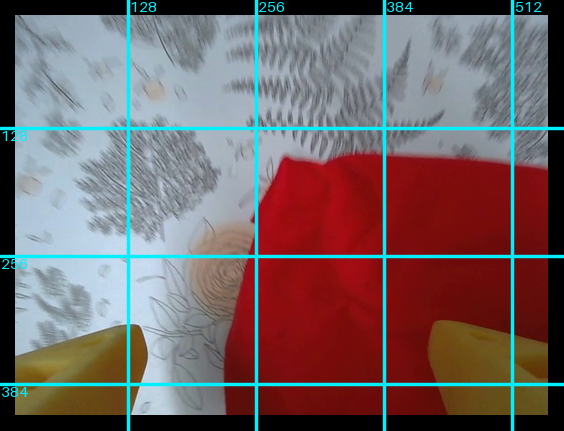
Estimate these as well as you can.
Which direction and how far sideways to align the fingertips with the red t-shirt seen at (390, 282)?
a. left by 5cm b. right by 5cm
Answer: b
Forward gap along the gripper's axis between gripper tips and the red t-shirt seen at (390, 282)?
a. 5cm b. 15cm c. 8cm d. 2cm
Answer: a
